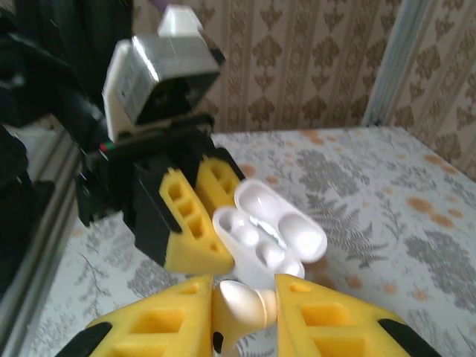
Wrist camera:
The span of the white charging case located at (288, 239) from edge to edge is 6cm.
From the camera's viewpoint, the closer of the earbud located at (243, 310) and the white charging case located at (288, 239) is the earbud.
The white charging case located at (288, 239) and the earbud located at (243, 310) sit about 8cm from each other.
